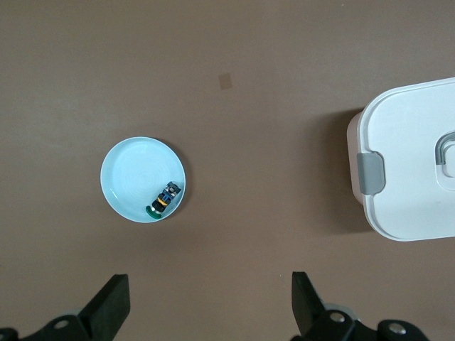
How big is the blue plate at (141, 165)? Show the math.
True size ≈ 18.3 cm
Edges: (142, 137), (142, 222)
Size in pixels = 222 - 137 = 85 px
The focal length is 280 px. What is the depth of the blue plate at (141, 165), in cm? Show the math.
Distance from the camera = focal length × true size / size in pixels = 280 × 18.3 / 85 = 60.3 cm
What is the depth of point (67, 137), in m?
0.60
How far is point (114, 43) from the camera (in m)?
0.56
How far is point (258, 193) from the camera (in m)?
0.59
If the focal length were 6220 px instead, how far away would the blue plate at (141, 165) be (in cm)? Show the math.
Distance from the camera = focal length × true size / size in pixels = 6220 × 18.3 / 85 = 1339.1 cm
